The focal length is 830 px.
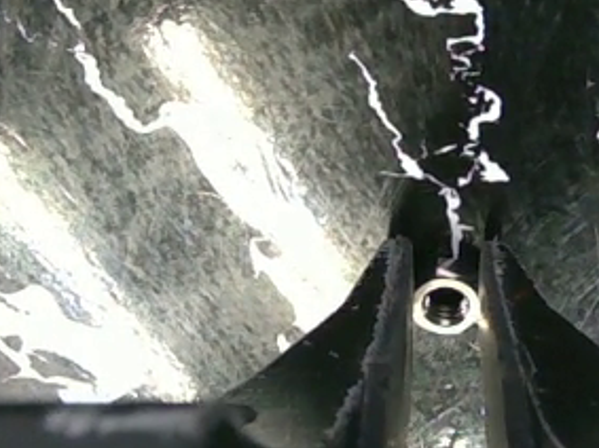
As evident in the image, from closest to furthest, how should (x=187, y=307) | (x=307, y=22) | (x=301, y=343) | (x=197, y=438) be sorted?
(x=197, y=438), (x=301, y=343), (x=307, y=22), (x=187, y=307)

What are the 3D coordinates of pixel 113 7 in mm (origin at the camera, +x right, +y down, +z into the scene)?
(-29, -35, 136)

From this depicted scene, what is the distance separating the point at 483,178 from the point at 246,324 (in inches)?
2.21

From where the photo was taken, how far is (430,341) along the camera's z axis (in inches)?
6.36

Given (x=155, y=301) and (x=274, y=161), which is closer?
(x=274, y=161)

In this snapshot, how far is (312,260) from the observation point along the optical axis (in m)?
0.156

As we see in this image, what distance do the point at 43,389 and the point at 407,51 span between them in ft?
0.352

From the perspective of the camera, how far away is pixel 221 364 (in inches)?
6.84

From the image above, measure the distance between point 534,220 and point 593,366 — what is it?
0.060m

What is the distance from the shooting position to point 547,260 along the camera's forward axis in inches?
5.77

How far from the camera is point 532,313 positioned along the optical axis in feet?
0.336

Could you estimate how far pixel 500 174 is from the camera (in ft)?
0.456

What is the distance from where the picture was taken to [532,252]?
146mm

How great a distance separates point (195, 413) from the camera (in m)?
0.037

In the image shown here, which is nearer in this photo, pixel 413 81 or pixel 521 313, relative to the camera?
pixel 521 313

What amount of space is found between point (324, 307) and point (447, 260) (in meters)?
0.026

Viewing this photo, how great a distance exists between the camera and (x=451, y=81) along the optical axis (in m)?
0.132

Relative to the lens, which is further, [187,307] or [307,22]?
[187,307]

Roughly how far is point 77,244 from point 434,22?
79 millimetres

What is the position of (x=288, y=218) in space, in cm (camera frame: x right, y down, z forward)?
(-0.1, -0.1, 15.2)

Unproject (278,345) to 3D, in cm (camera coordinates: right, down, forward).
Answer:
(-0.3, 2.4, 16.9)

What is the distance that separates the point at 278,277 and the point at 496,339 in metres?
0.066

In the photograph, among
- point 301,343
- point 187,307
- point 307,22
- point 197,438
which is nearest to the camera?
point 197,438
